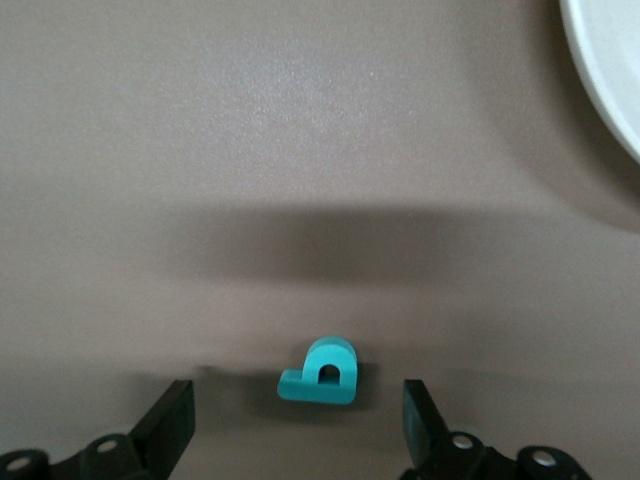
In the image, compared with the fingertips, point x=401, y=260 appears higher.
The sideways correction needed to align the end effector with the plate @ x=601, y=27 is 4.1 in right.
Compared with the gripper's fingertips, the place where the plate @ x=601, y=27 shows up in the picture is higher.
